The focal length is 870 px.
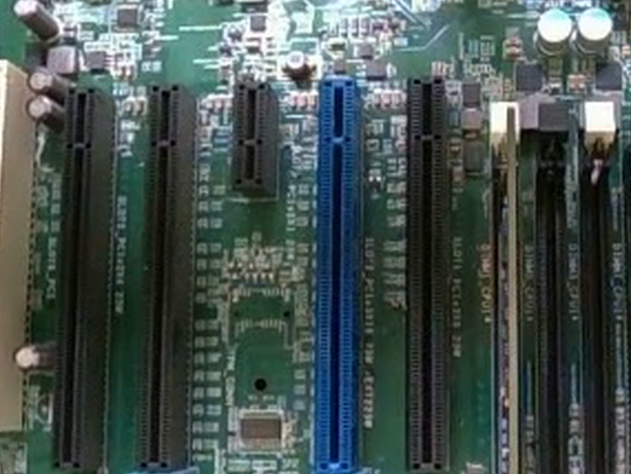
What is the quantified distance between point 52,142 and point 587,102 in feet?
0.42

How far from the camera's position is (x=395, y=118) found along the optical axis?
21.0 cm

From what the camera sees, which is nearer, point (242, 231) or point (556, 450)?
point (556, 450)

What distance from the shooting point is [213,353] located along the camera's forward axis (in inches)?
8.21

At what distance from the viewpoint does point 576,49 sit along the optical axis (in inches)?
8.00

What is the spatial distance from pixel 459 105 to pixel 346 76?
0.03 metres

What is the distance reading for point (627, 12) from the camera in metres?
0.20

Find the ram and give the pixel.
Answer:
(503, 331)

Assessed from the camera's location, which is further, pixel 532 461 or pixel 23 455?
pixel 23 455

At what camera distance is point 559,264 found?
19.3cm

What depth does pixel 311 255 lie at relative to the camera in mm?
209

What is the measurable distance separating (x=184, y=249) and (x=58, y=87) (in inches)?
1.93

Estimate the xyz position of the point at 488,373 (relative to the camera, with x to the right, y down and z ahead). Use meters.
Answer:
(0.039, 0.031, 0.194)

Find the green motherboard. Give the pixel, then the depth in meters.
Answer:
(246,331), 0.208 meters

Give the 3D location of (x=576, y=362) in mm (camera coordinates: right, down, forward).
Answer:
(59, 28, 189)

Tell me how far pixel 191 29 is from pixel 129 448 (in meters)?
0.10

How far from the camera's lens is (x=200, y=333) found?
0.21m

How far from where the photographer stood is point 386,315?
0.20 metres
